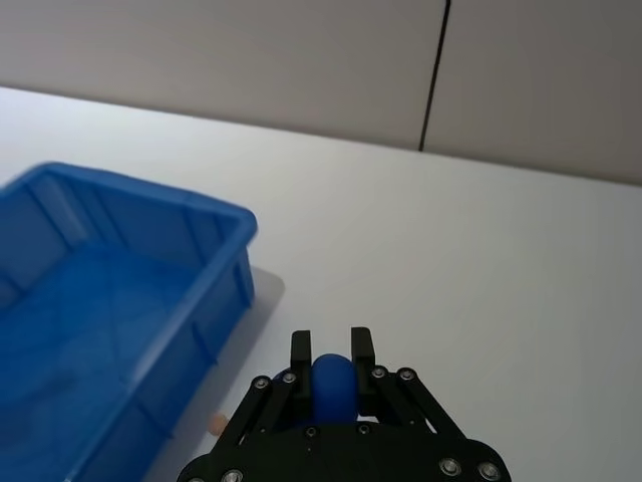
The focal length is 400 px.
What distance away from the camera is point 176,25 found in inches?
15.76

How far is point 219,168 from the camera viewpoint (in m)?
0.40

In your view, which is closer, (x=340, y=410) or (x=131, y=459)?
(x=340, y=410)

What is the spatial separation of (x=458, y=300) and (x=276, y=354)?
5.37 inches

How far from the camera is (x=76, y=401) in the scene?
9.10 inches

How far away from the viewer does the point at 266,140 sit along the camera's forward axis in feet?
1.41

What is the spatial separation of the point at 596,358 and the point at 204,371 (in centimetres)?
25.1

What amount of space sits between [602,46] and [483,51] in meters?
0.09

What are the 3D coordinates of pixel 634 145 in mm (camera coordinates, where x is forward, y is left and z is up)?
(356, -287, 88)

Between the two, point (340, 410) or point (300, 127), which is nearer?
point (340, 410)

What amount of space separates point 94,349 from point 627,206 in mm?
445

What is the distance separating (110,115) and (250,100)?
6.81 inches

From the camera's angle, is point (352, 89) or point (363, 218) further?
point (352, 89)

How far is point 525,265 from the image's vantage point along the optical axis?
30.8 centimetres

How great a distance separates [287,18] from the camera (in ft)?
1.20

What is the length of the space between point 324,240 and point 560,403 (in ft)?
0.64

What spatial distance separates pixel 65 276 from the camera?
296 millimetres

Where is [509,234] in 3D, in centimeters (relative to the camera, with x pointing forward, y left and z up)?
(33.1, -16.0, 0.6)

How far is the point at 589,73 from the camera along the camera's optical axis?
0.33 metres

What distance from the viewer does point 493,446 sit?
0.22m

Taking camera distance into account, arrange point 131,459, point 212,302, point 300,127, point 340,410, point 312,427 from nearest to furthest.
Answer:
point 312,427, point 340,410, point 131,459, point 212,302, point 300,127

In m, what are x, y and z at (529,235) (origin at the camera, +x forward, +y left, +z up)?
(0.330, -0.177, 0.005)

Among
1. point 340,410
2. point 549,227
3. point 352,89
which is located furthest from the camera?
point 352,89
